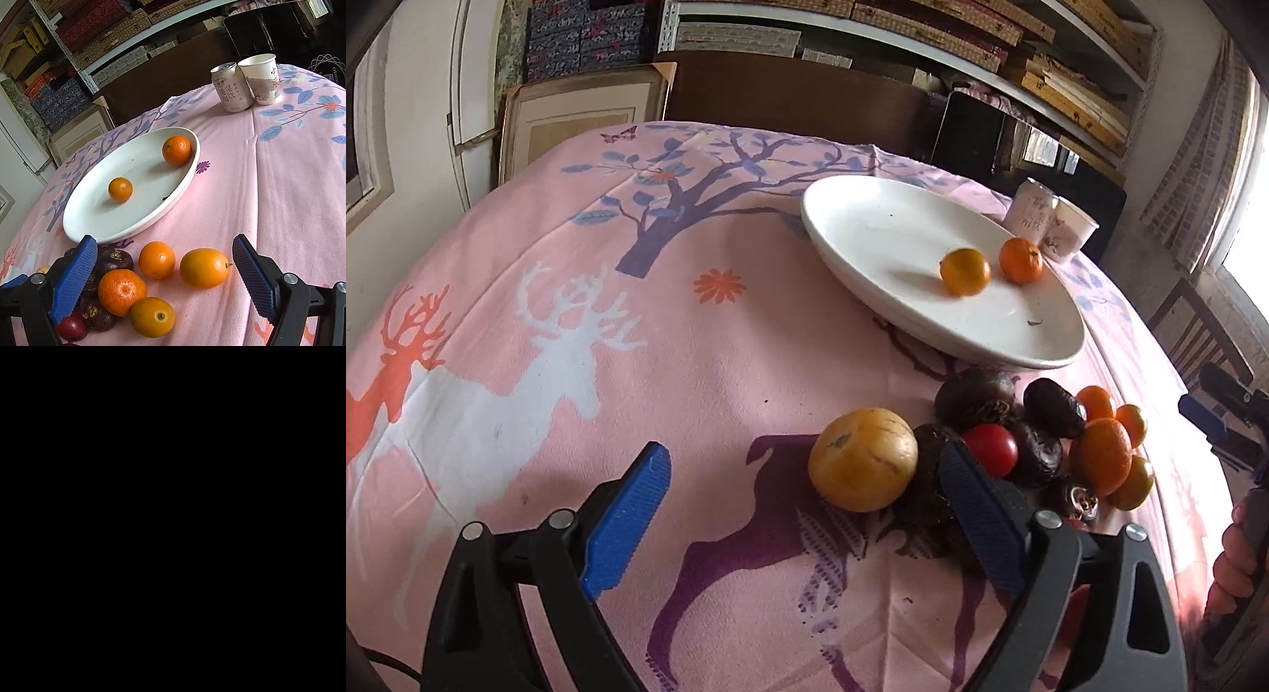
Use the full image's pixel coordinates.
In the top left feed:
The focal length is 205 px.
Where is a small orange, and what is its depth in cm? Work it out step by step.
Position in the image: (120, 190)
Endpoints: (111, 180), (129, 198)
Size in pixels = √((129 − 111)² + (198 − 180)²) = 25 px
True size ≈ 3.8 cm
Distance = focal length × true size / size in pixels = 205 × 3.8 / 25 = 31.2 cm
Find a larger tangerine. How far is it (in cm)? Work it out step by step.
Position in the image: (176, 151)
Endpoints: (174, 136), (181, 166)
Size in pixels = √((181 − 174)² + (166 − 136)²) = 31 px
True size ≈ 4.6 cm
Distance = focal length × true size / size in pixels = 205 × 4.6 / 31 = 30.4 cm
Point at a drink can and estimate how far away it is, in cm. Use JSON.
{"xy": [230, 88], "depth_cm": 32.8}
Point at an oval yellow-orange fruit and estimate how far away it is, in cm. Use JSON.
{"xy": [204, 267], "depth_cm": 14.6}
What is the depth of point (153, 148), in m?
0.393
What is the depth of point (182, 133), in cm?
33.5
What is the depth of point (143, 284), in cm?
17.4
